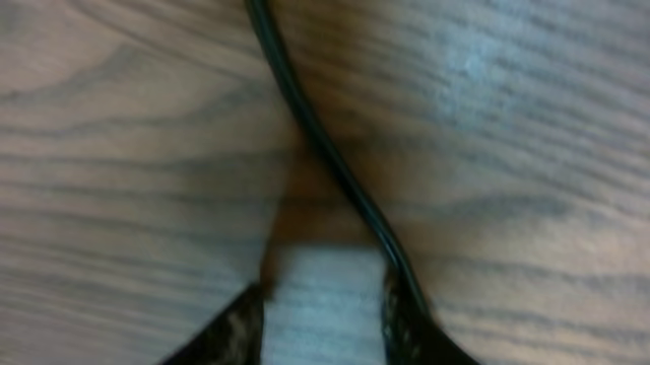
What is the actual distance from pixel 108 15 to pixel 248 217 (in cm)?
6.0

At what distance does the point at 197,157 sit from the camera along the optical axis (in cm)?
8.7

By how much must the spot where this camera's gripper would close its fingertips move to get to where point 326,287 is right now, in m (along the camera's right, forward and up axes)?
(0.001, 0.002, 0.003)

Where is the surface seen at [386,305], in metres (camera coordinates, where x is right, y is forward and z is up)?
(0.016, 0.086, -0.032)

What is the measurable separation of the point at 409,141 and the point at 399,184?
0.011 m

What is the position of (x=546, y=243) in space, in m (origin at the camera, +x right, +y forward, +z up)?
(0.060, 0.088, -0.016)

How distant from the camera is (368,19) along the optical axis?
0.245 feet

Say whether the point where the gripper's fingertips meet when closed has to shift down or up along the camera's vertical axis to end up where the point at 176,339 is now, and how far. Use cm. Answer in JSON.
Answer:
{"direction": "down", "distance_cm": 1.7}

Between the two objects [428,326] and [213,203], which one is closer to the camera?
[428,326]

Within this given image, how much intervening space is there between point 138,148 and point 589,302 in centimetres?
13.3

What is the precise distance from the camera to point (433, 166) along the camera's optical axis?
3.31 inches

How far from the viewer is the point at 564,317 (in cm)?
9.5

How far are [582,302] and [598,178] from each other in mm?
37

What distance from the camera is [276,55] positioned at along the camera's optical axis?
0.077 meters

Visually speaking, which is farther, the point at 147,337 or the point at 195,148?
the point at 147,337

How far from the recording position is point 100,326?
10.8cm

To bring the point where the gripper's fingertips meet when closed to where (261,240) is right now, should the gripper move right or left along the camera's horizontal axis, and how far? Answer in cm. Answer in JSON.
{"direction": "left", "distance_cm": 1.7}

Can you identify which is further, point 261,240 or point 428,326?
point 261,240

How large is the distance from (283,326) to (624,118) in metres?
0.106

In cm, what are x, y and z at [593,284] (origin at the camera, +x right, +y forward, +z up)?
(7.5, 9.1, -2.8)

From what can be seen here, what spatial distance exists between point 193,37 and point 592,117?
9.7 cm

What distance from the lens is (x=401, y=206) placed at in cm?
8.8

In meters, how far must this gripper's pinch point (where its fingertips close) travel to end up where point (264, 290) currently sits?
0.018

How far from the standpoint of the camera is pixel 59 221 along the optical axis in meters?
0.096

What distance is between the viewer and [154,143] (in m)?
0.087
